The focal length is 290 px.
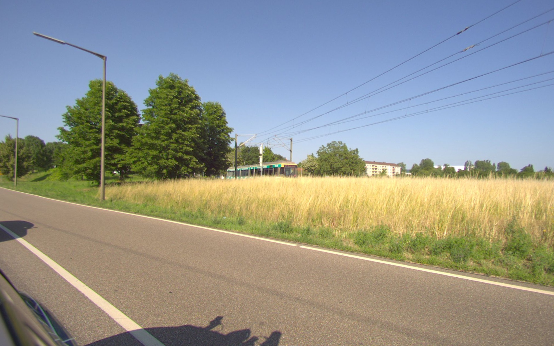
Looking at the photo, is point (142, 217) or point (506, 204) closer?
point (506, 204)

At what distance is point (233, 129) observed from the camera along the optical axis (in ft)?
114

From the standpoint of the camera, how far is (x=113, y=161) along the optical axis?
28297 mm

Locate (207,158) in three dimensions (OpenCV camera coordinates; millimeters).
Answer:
(-7190, -1473, 31914)

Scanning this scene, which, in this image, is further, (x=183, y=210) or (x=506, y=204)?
(x=183, y=210)

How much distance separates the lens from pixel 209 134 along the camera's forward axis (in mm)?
33845

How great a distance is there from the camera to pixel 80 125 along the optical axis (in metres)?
27.4

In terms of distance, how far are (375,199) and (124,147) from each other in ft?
87.8

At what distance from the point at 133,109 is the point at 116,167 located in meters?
6.32

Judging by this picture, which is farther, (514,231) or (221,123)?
(221,123)

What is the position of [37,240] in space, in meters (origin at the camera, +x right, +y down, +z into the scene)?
(-5.69, 1.60, 6.98)

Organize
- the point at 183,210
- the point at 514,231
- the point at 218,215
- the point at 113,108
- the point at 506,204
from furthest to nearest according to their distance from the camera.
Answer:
the point at 113,108 → the point at 183,210 → the point at 218,215 → the point at 506,204 → the point at 514,231

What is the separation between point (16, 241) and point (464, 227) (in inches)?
402

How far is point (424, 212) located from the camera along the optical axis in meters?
6.74

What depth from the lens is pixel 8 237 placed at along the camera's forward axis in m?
7.27

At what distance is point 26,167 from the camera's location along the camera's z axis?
6236 centimetres

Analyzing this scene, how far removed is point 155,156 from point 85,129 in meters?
8.08

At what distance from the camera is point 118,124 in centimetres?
2949

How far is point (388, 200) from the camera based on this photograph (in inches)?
319

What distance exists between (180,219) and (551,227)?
956cm

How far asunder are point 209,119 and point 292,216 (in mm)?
27287

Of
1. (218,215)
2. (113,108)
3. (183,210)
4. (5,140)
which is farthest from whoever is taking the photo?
(5,140)

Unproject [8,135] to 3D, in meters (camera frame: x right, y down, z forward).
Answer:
(-57.08, -7.62, 62.26)
